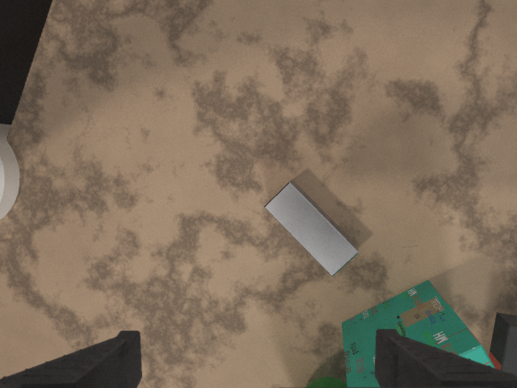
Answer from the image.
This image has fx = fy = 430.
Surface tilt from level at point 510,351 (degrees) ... 1
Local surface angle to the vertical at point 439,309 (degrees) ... 0
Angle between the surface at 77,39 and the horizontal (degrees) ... 0
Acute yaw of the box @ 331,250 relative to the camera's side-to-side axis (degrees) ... 45
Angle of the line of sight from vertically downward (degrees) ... 10
